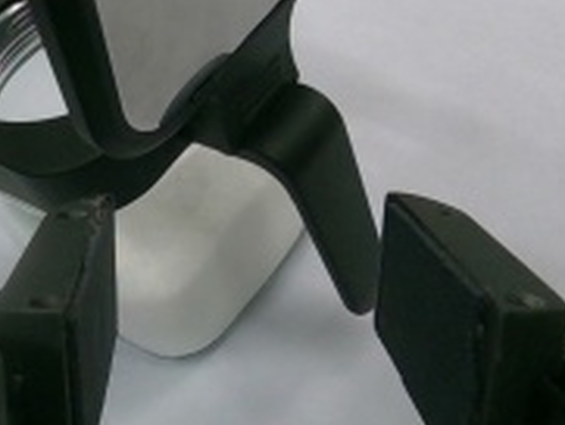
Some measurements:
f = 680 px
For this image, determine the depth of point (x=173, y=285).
17.0 centimetres

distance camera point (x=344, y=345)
17.9 centimetres

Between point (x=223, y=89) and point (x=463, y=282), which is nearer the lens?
point (x=463, y=282)

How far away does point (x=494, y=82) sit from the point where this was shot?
22.8 centimetres

